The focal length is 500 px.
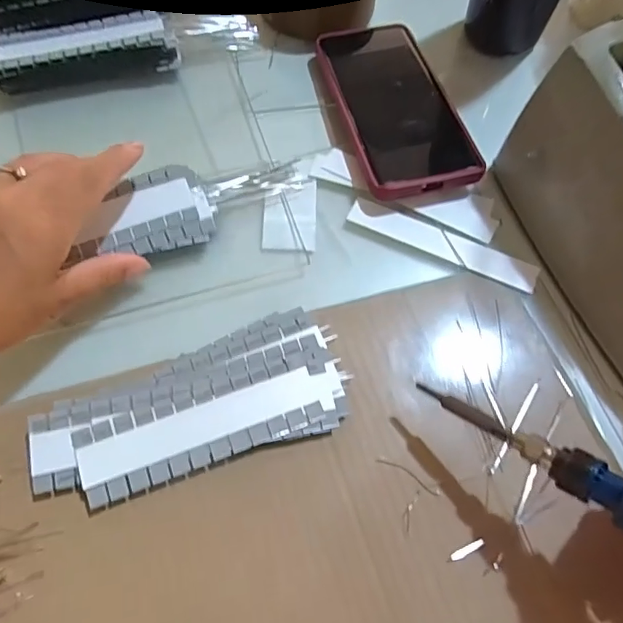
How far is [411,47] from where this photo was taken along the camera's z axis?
0.396 meters

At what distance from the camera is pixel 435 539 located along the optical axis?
0.832 feet

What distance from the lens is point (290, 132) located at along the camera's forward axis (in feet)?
1.237

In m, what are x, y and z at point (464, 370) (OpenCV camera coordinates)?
(0.088, 0.034, 0.290)

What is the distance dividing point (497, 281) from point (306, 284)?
4.74 inches

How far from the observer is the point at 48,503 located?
0.843 ft

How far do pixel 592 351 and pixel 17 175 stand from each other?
1.118 feet

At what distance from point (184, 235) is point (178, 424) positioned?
11.8cm

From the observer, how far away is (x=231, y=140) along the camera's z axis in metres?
0.374

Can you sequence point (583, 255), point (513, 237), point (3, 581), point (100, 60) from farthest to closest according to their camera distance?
1. point (100, 60)
2. point (513, 237)
3. point (583, 255)
4. point (3, 581)

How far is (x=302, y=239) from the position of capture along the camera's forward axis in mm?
333

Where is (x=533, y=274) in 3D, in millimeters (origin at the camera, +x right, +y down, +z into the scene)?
(140, -24, 319)

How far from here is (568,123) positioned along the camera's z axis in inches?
11.34

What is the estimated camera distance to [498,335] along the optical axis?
0.300m

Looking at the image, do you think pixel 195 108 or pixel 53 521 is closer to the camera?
pixel 53 521

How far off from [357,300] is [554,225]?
132mm

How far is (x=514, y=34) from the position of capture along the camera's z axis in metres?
0.406

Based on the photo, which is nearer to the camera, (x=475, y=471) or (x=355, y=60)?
(x=475, y=471)

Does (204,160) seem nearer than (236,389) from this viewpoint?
No

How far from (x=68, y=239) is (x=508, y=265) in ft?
0.845

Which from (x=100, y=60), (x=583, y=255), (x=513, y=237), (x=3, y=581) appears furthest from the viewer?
(x=100, y=60)

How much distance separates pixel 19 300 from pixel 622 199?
314 mm

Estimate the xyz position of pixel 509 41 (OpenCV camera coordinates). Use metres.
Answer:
(0.161, -0.220, 0.410)
